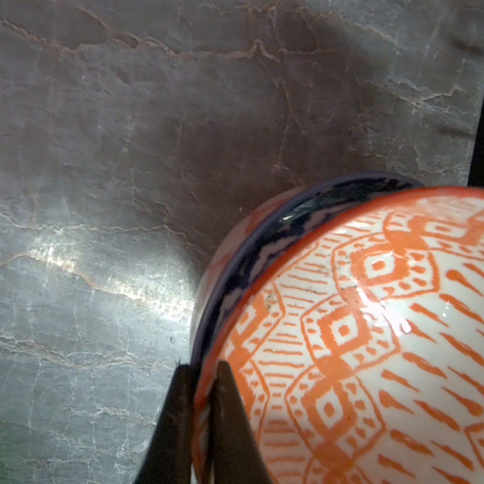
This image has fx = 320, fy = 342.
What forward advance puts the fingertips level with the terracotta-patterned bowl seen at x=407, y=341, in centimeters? 3.5 centimeters
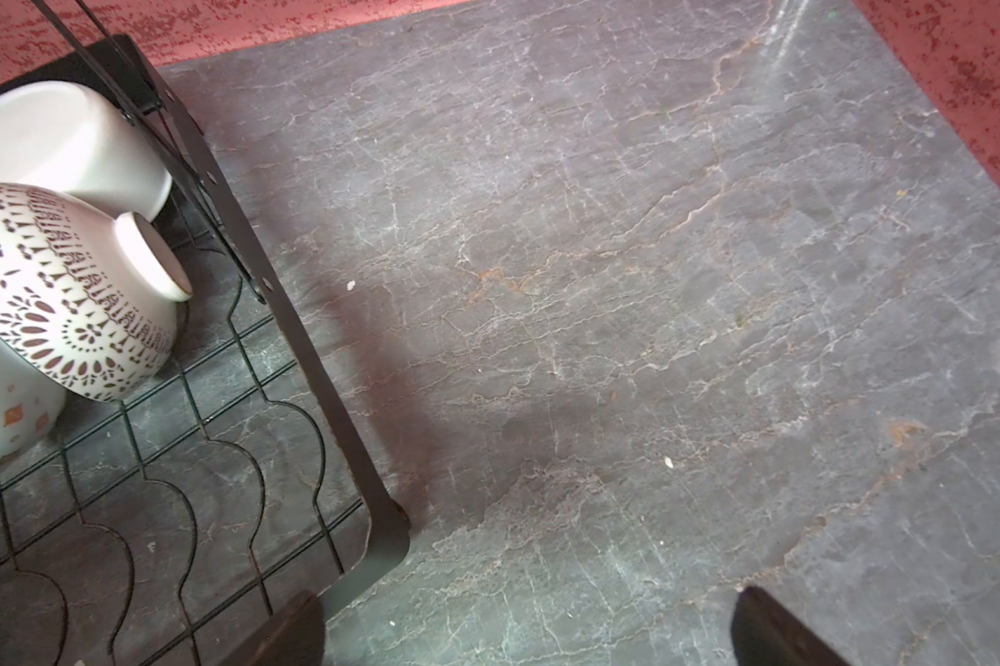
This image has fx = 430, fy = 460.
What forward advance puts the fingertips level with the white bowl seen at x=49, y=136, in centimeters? 23.2 centimeters
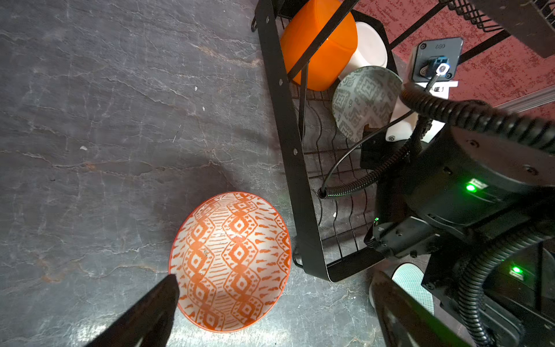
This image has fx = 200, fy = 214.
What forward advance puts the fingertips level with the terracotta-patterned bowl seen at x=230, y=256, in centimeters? 10.2 centimeters
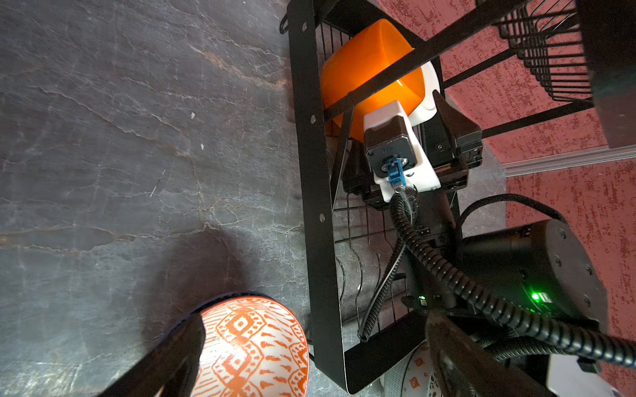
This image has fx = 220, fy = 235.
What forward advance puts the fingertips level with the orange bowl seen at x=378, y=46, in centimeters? 19.8 centimeters
